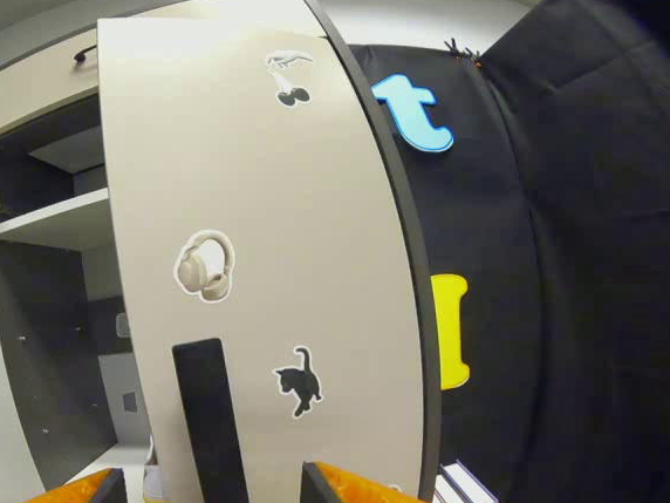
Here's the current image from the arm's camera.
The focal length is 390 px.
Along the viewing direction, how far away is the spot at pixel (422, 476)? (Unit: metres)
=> 0.338 metres
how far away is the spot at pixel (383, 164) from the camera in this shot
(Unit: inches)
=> 14.9 inches
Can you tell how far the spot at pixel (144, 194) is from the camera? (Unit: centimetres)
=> 23.8 centimetres
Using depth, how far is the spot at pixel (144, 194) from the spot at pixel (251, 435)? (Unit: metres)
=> 0.221 metres
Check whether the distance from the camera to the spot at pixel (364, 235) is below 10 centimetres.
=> No
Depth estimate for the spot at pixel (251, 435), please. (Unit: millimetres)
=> 250 millimetres
